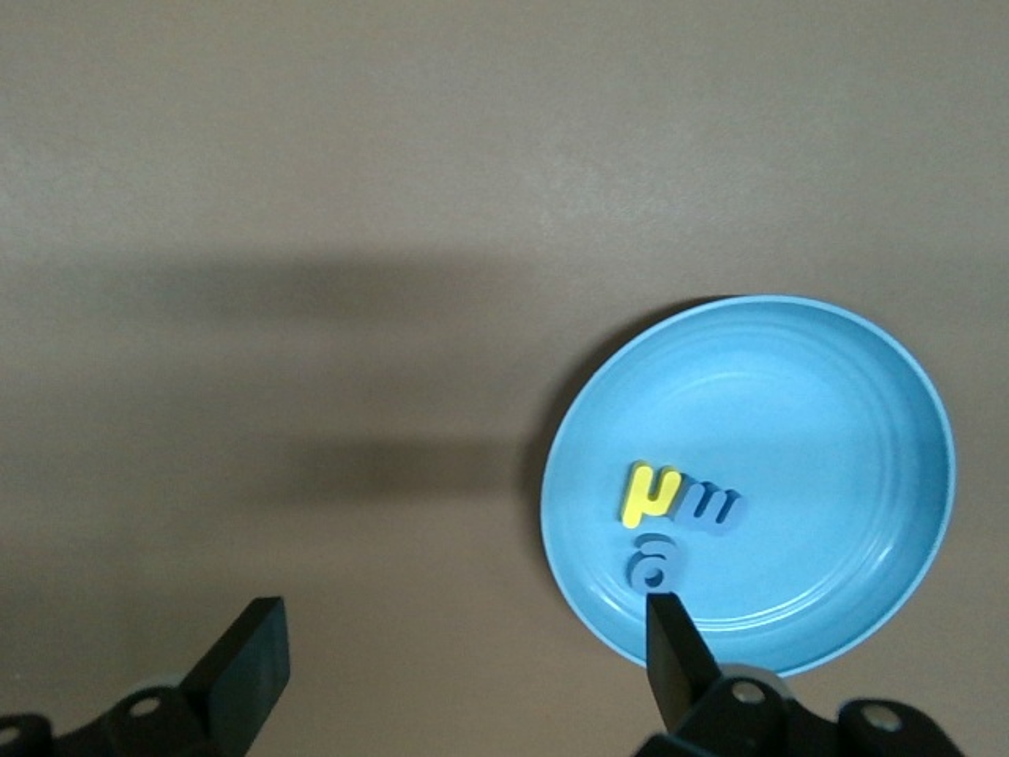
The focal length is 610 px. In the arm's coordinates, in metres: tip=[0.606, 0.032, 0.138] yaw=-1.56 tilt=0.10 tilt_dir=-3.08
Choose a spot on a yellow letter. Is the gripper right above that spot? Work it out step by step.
Yellow letter: at (647, 494)
Going straight down, the gripper lands at: (481, 442)
Error right in the image ≈ 0.082 m
Error up in the image ≈ -0.026 m
Image right, in the arm's axes = (cos(yaw), sin(yaw)) = (cos(-1.56), sin(-1.56)) = (0.011, -1.000)
Image up, in the arm's axes = (-sin(yaw), cos(yaw)) = (1.000, 0.011)
Move = error right × image right + error up × image up = 0.082 × (0.011, -1.000) + (-0.026) × (1.000, 0.011) = (-0.025, -0.082) m
New position = tip + move = (0.606, 0.032) + (-0.025, -0.082) = (0.581, -0.050) m
Length of the move = √((-0.025)² + (-0.082)²) = 0.086 m
Lined up (within 0.02 m)? 0.086 ≥ 0.02, so no
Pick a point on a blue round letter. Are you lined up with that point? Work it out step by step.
Blue round letter: at (655, 562)
Going straight down, the gripper lands at: (481, 442)
Error right in the image ≈ 0.087 m
Error up in the image ≈ -0.062 m
Image right, in the arm's axes = (cos(yaw), sin(yaw)) = (cos(-1.56), sin(-1.56)) = (0.011, -1.000)
Image up, in the arm's axes = (-sin(yaw), cos(yaw)) = (1.000, 0.011)
Move = error right × image right + error up × image up = 0.087 × (0.011, -1.000) + (-0.062) × (1.000, 0.011) = (-0.061, -0.088) m
New position = tip + move = (0.606, 0.032) + (-0.061, -0.088) = (0.545, -0.056) m
Length of the move = √((-0.061)² + (-0.088)²) = 0.107 m
Lined up (within 0.02 m)? 0.107 ≥ 0.02, so no
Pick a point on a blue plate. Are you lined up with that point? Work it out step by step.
Blue plate: at (820, 410)
Going straight down, the gripper lands at: (481, 442)
Error right in the image ≈ 0.167 m
Error up in the image ≈ 0.015 m
Image right, in the arm's axes = (cos(yaw), sin(yaw)) = (cos(-1.56), sin(-1.56)) = (0.011, -1.000)
Image up, in the arm's axes = (-sin(yaw), cos(yaw)) = (1.000, 0.011)
Move = error right × image right + error up × image up = 0.167 × (0.011, -1.000) + 0.015 × (1.000, 0.011) = (0.017, -0.167) m
New position = tip + move = (0.606, 0.032) + (0.017, -0.167) = (0.623, -0.135) m
Length of the move = √(0.017² + (-0.167)²) = 0.168 m
Lined up (within 0.02 m)? 0.168 ≥ 0.02, so no
